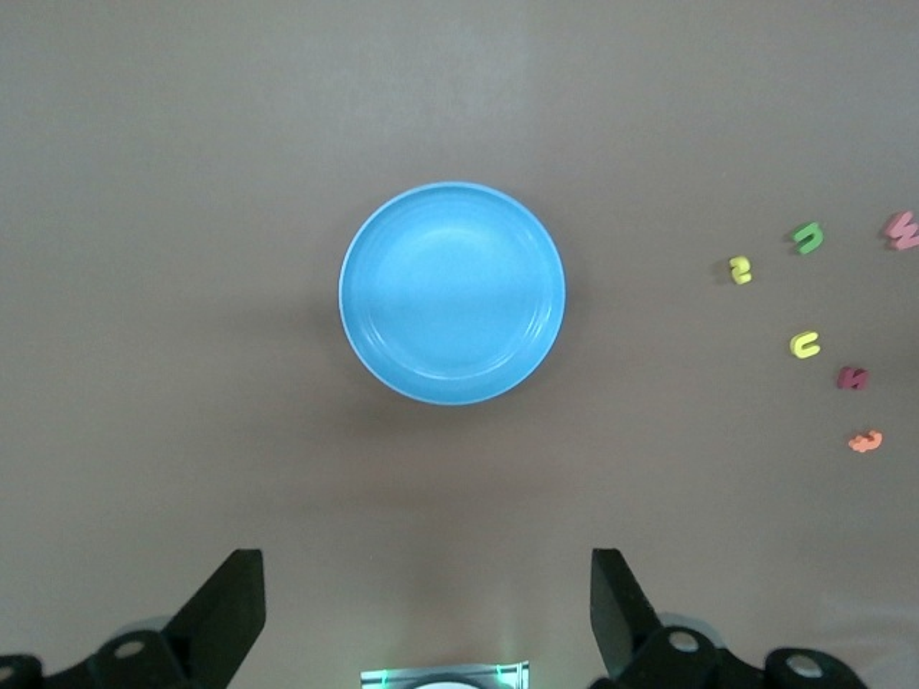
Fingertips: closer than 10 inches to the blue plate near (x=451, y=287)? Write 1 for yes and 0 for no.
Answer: 0
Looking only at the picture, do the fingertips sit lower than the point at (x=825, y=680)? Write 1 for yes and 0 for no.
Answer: 0
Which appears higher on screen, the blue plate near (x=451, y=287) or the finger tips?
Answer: the blue plate near (x=451, y=287)
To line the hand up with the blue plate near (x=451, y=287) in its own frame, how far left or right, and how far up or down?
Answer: left 0.1 inches, up 3.5 inches
